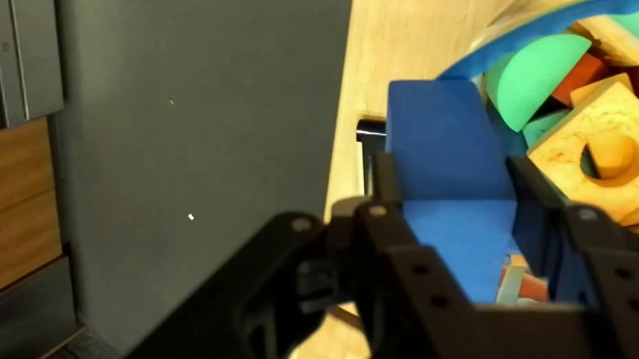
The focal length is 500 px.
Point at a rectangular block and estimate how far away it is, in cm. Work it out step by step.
Pixel: (442, 142)
Opposite edges: (386, 140), (497, 139)
Size in the image = √((497 − 386)² + (140 − 139)²) = 111 px
True size ≈ 3.8 cm
Depth = focal length × true size ÷ size in the image = 500 × 3.8 ÷ 111 = 17.1 cm
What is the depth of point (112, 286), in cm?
295.3
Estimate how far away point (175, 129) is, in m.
2.221
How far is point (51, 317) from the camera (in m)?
2.971
